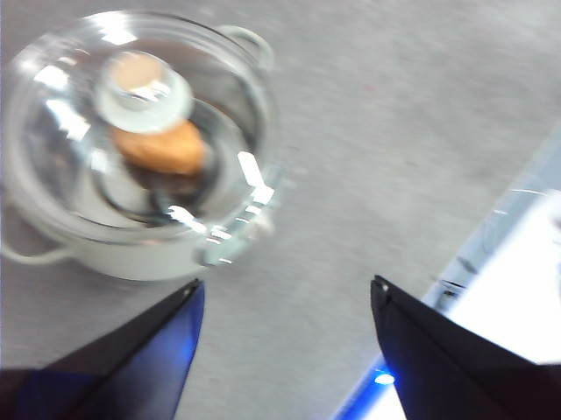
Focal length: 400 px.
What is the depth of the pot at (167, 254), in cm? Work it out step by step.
Actual size ≈ 22.5 cm
Edge pixels: (5, 145), (274, 145)
Apparent size = 274 − 5 = 269 px
Distance = focal length × actual size ÷ apparent size = 400 × 22.5 ÷ 269 = 33.5 cm
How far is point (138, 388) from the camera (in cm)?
8.7
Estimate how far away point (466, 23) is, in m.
0.673
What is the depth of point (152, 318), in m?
0.100
